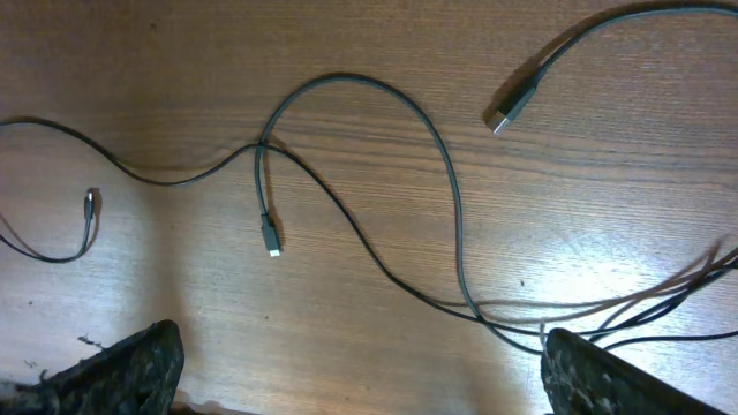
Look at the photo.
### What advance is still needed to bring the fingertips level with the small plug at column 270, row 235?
213 millimeters

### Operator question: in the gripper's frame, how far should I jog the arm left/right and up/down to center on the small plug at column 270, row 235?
left by 84 millimeters, then down by 86 millimeters

